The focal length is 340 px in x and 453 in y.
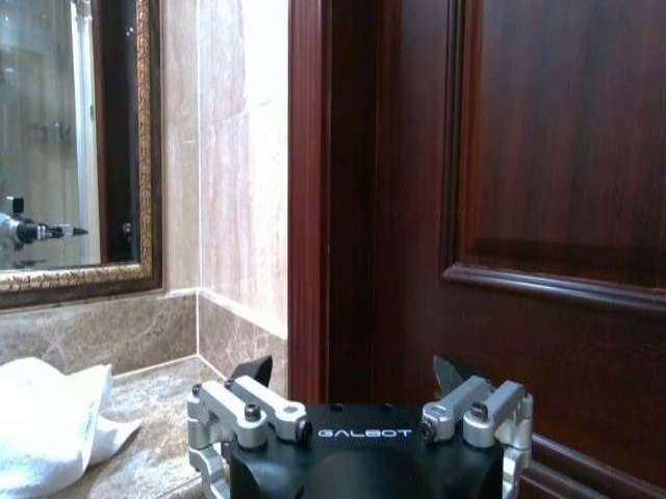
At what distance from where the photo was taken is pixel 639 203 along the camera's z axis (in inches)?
11.75

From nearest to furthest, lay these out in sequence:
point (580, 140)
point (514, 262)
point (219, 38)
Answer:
point (580, 140) → point (514, 262) → point (219, 38)

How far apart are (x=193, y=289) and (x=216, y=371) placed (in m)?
0.165

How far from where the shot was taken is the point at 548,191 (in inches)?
13.77

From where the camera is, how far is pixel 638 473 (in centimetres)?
30.2

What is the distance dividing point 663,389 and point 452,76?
32.0 centimetres

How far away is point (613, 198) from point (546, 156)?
6.6 cm

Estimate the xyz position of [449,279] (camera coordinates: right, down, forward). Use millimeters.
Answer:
(149, 24, 431)

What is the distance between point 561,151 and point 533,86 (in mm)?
62

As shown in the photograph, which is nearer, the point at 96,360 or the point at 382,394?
the point at 382,394

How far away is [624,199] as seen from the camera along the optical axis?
305 mm

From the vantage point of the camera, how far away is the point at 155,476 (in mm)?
426

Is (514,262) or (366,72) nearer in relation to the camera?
(514,262)

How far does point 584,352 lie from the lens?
1.074 feet

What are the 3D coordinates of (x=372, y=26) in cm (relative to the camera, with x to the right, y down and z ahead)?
(5.8, -25.3, 49.7)

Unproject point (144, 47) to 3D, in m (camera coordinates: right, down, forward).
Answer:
(-0.369, -0.304, 0.657)

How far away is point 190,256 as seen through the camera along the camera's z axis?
0.763m

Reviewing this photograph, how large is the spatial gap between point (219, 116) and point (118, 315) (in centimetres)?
35.7

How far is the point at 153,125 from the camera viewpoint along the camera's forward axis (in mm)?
678

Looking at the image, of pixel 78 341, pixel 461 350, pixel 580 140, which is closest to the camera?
pixel 580 140

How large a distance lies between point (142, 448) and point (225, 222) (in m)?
0.331

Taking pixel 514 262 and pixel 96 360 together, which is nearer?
pixel 514 262

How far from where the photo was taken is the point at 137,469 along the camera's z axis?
43.6 cm
